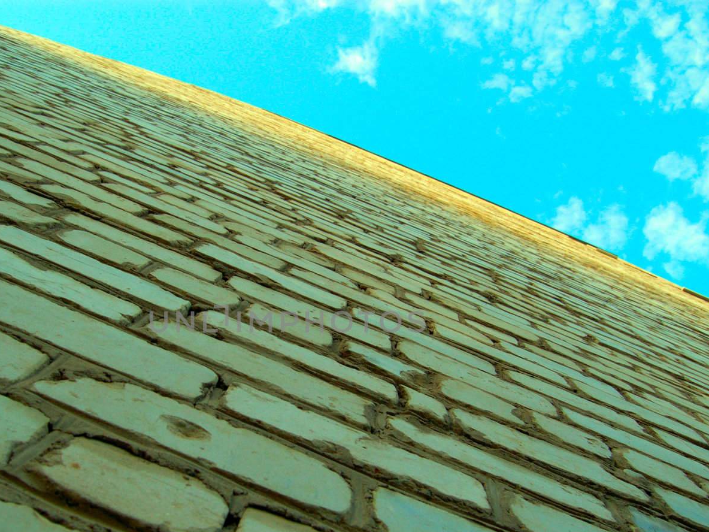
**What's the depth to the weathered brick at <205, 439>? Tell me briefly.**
I'd say 48.2 cm.

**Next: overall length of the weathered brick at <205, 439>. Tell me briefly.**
Roughly 23.0 cm.

